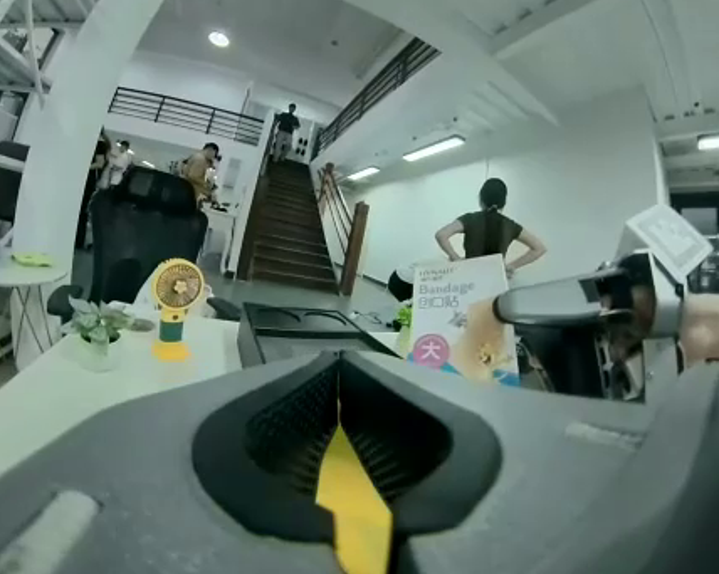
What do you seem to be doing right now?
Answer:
Gripping a yellow object
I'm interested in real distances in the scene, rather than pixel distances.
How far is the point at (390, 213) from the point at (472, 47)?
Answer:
11.3 feet
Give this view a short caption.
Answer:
Robot gripper at a busy office desk
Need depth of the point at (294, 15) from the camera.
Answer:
11.2 feet
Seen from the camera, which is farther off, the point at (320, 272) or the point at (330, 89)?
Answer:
the point at (330, 89)
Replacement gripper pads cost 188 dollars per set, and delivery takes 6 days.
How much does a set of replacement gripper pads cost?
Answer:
A set of replacement gripper pads costs 188 dollars.
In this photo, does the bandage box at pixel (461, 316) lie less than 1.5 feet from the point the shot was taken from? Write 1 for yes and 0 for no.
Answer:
1
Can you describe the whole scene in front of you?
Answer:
A gripper with dark jaws is in the foreground, with a yellow item between them. Beyond it is a white table with a small yellow and green fan, a potted plant, a black tray-like box and a bandage box. In the background, several people are in a bright two-level room with a dark staircase.
